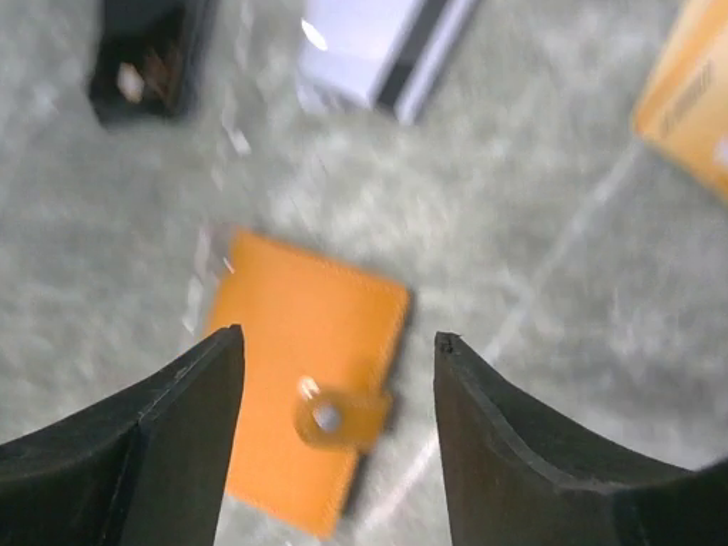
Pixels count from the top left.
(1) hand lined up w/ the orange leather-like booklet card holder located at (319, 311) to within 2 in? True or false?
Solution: false
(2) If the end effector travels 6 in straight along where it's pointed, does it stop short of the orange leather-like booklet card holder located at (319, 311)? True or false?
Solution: false
